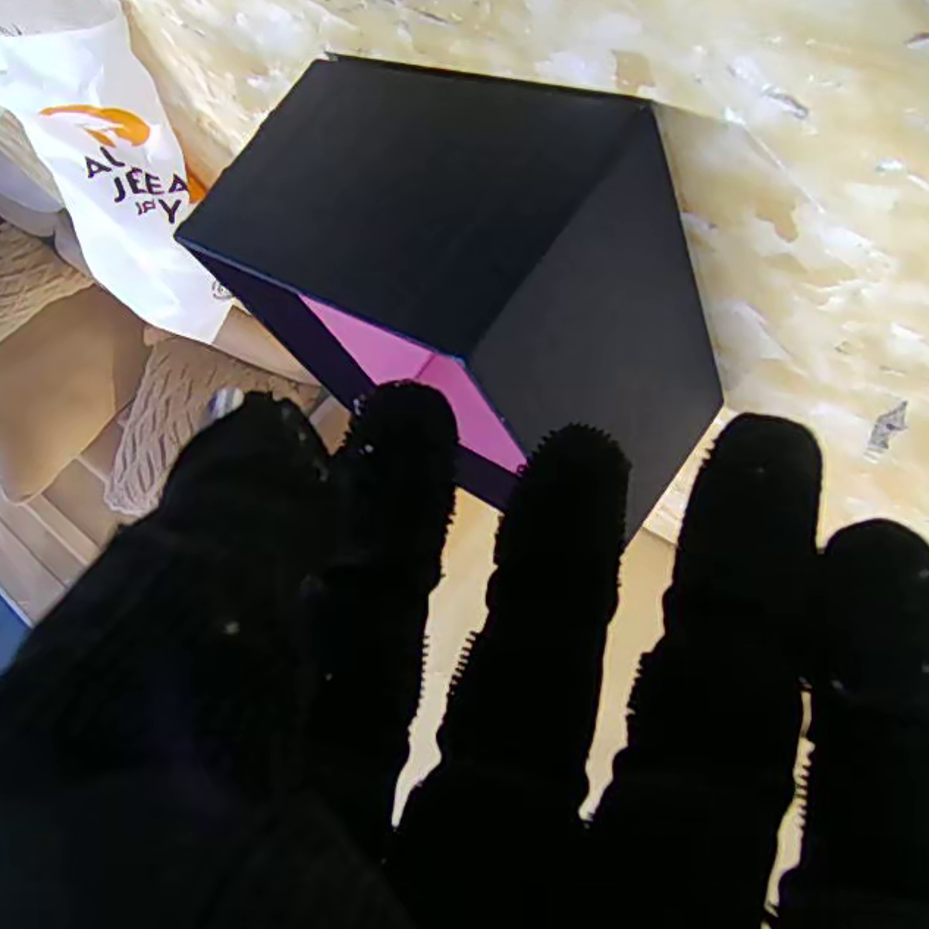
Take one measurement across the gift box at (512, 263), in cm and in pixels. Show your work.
Physical span ~ 17.3 cm
Edge pixels: (283, 98), (715, 410)
Span in pixels = sqrt((715 - 283)**2 + (410 - 98)**2) = 533 px
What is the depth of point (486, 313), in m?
0.177
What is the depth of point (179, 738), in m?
0.064
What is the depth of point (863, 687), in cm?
10.3
